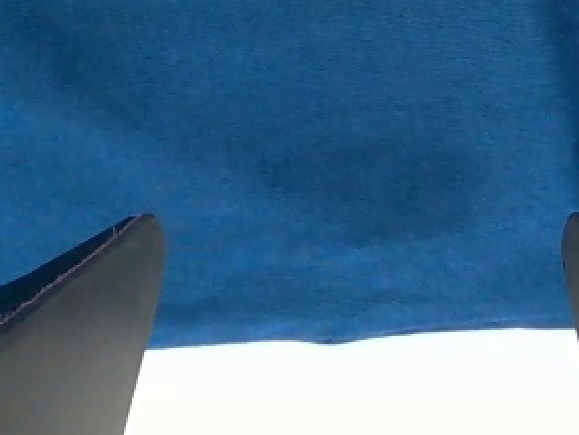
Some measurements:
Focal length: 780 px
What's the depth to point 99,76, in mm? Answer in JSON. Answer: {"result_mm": 171}
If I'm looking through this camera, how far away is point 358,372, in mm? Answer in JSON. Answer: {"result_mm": 200}
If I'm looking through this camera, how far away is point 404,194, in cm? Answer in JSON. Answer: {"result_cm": 18.1}
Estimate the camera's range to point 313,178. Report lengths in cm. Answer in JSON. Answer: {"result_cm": 17.9}
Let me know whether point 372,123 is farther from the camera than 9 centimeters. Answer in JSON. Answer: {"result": true}
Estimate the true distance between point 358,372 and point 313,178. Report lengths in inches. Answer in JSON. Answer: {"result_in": 2.1}
